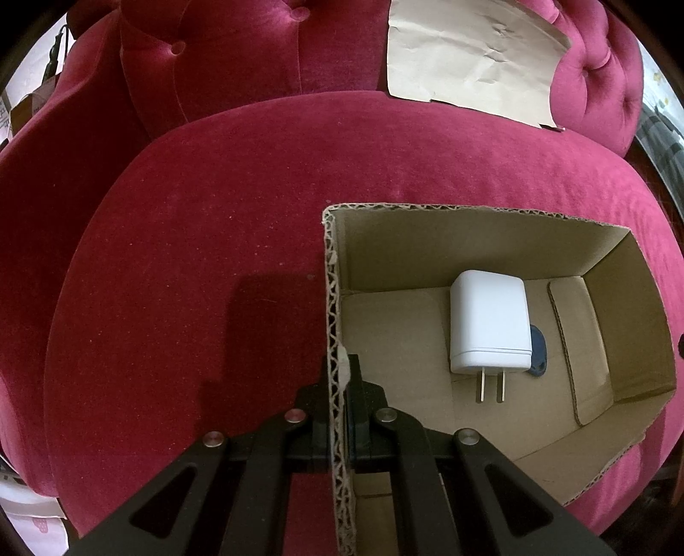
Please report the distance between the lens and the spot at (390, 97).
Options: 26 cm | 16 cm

26 cm

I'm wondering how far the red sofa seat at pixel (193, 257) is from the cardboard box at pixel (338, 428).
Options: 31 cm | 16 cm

16 cm

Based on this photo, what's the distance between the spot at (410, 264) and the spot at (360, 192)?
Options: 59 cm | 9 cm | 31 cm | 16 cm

9 cm

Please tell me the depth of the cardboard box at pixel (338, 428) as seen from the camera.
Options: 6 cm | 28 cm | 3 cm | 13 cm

6 cm

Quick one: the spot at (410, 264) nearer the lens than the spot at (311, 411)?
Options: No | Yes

No

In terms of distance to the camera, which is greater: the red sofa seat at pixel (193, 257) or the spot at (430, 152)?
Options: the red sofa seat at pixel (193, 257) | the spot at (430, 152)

the spot at (430, 152)

